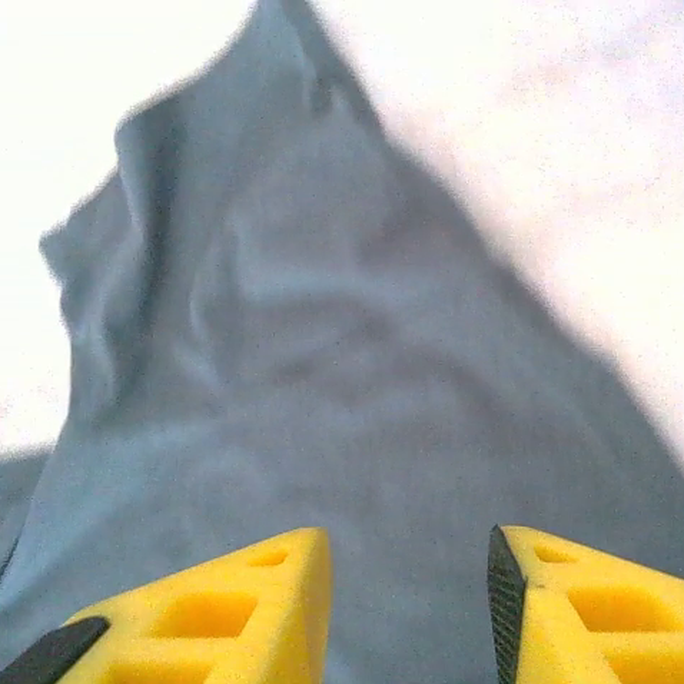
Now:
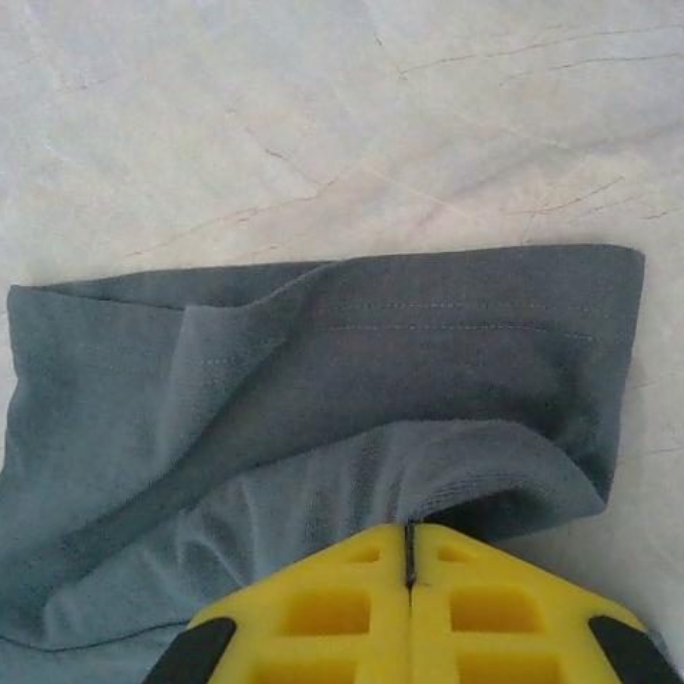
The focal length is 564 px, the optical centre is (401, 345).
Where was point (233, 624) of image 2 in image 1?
on the gripper
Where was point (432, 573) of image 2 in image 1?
on the gripper
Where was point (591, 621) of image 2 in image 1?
on the gripper
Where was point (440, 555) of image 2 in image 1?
on the gripper
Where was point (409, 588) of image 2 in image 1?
on the gripper
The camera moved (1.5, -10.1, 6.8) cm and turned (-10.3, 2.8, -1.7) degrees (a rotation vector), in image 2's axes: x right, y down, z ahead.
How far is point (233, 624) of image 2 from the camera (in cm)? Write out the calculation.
Same point in image 1: it moves with the camera, so can't triangulate
Estimated depth ~ 6.3 cm
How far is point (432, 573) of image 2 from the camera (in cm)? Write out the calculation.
Same point in image 1: it moves with the camera, so can't triangulate
Estimated depth ~ 7.4 cm
